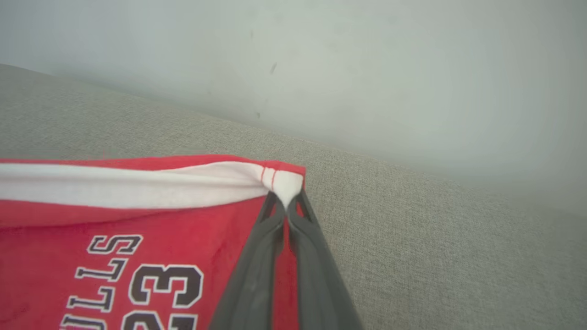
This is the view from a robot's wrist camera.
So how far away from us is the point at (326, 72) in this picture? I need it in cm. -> From where the picture was taken, the point at (326, 72) is about 28.3cm away.
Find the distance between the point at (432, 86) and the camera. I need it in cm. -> The point at (432, 86) has a depth from the camera of 25.8cm.
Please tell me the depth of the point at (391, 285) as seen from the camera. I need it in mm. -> Looking through the camera, the point at (391, 285) is about 133mm away.
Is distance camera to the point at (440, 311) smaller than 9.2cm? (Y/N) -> N
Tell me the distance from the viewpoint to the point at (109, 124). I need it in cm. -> The z-distance from the camera to the point at (109, 124) is 22.5cm.
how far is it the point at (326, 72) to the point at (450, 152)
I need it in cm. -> The direct distance between the point at (326, 72) and the point at (450, 152) works out to 20.5cm.
